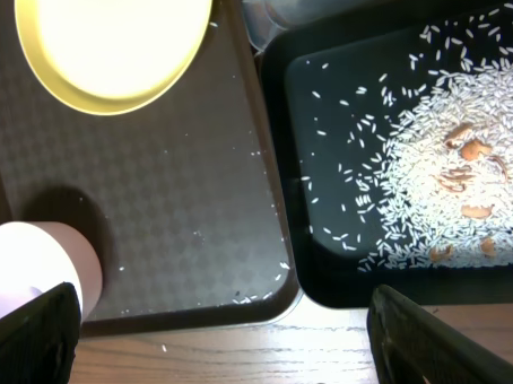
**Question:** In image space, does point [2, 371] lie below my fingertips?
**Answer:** yes

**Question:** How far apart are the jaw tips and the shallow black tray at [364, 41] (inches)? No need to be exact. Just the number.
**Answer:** 9

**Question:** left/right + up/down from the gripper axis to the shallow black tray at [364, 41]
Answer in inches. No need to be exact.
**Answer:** right 4 / up 2

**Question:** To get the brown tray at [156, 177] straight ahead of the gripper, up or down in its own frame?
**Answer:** down

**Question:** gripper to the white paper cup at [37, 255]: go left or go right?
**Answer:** left

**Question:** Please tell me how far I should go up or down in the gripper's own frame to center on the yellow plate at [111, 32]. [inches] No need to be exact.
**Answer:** up 2

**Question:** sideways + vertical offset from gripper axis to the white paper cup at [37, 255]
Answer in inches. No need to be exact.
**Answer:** left 7 / down 6

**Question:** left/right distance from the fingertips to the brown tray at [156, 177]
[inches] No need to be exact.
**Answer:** left 2

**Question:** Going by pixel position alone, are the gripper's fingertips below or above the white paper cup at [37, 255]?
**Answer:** below

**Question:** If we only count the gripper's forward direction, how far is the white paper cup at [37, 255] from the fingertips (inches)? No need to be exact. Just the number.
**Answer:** 9

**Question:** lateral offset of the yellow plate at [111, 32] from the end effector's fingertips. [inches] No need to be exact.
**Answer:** left 4

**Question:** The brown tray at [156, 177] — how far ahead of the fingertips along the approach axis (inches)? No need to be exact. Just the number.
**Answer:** 9

